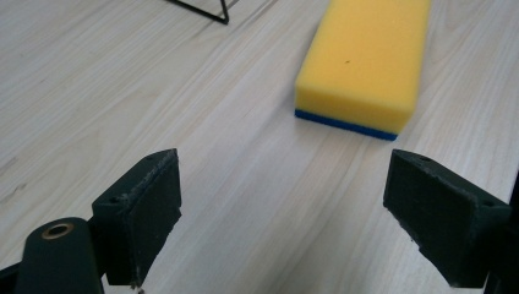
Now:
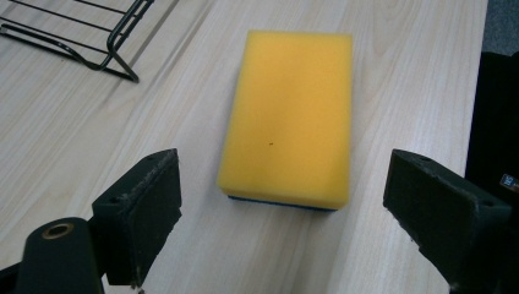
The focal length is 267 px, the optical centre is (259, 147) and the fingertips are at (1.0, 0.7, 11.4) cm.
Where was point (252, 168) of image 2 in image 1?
[328, 76]
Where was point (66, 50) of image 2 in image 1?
out of view
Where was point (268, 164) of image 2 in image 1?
[343, 75]
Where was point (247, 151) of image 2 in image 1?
[326, 64]
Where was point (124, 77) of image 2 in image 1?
[216, 19]
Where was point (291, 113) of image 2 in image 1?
[368, 42]
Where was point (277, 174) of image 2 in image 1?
[350, 83]
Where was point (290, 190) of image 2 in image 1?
[360, 96]
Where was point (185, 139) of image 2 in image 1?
[261, 69]
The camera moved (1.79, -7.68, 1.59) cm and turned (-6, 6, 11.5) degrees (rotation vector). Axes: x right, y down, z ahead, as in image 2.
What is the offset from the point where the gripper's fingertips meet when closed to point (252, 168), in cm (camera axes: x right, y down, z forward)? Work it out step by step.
Same point in image 1: (328, 76)
Lens distortion: small
Without the rotation = (328, 76) rotated by (6, -6, -11.5) degrees = (282, 37)
Shift in y = 37 - 168 = -131 px
Pixels from centre = 37 - 147 = -110 px
Depth = (focal length · move down - pixels from centre · move ahead) / shift = (267 · (-7.68) - (-110) · 1.59) / (-131) = (-2050.56 - (-174.9)) / (-131) = -1875.66 / (-131) = 14.3 cm
Right of the camera = (x - centre x) · depth / focal length = (252 - 259) · 14.3 / 267 = -0.4 cm
Down from the camera = (y - centre y) · depth / focal length = (168 - 147) · 14.3 / 267 = 1.1 cm
Offset = (right, down, depth) - fingertips = (-0.4, 1.1, 14.3) - (1.0, 0.7, 11.4) = (-1.4, 0.4, 2.9) cm
Between the fingers? no
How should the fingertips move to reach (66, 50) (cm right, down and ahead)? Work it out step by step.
Same point in image 1: out of view, so can't triangulate
Depth by eye ≈ 22.2 cm
Right of the camera ≈ -16.3 cm
Down from the camera ≈ -8.1 cm
Offset = (right, down, depth) - fingertips = (-16.3, -8.1, 22.2) - (1.0, 0.7, 11.4) = (-17.3, -8.8, 10.8) cm
Between the fingers? no
